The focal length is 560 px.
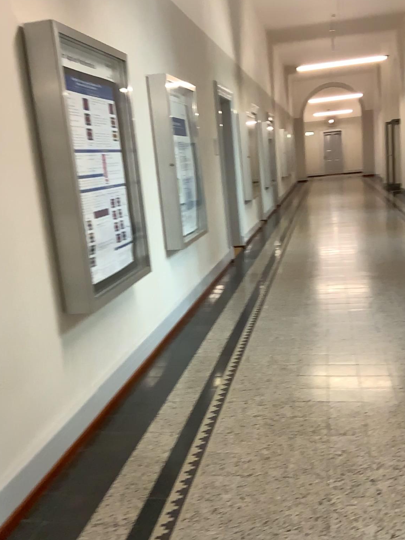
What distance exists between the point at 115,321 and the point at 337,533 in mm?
2081

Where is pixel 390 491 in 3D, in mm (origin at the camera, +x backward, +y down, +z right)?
(-2423, 956, 813)

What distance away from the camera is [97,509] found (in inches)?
97.8

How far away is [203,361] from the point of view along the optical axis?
4161mm

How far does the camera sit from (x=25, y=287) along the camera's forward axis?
269 centimetres

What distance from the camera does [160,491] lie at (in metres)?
2.58

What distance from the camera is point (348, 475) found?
257 cm

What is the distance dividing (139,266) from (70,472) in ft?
5.49

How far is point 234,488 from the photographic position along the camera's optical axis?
254 centimetres

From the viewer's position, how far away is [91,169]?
3345mm

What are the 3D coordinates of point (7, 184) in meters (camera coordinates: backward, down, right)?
(-2.60, -0.39, -0.89)

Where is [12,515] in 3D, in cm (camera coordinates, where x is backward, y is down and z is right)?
(-244, 106, -82)

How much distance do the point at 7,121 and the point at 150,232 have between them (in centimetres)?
189

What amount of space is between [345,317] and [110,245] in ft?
7.60

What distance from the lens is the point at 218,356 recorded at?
4.23 m

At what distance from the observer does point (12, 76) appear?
8.78 ft

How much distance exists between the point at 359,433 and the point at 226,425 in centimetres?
71

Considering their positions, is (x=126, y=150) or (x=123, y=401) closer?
(x=123, y=401)

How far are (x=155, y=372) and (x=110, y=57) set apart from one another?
2176 mm
